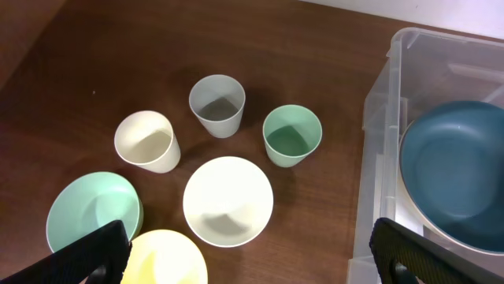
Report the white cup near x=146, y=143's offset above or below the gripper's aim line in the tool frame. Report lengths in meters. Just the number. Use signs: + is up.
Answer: -0.098
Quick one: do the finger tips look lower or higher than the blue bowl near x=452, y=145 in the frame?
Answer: lower
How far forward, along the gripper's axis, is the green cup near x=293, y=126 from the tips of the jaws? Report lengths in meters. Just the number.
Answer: 0.297
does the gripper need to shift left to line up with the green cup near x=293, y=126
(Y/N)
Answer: N
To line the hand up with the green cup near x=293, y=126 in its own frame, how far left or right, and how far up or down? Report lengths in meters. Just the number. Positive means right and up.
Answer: [0.063, -0.080]
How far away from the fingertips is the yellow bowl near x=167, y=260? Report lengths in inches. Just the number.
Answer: 12.3
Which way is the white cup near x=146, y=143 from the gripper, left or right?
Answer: left
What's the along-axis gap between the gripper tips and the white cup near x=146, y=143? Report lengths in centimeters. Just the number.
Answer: 27.5
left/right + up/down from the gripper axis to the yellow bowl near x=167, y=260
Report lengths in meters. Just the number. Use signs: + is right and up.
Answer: [-0.118, -0.231]
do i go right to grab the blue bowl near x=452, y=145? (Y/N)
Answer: Y
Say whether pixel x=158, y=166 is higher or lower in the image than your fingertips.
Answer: higher
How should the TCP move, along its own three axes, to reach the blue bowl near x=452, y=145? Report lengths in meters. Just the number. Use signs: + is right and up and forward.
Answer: [0.316, -0.108, 0.288]
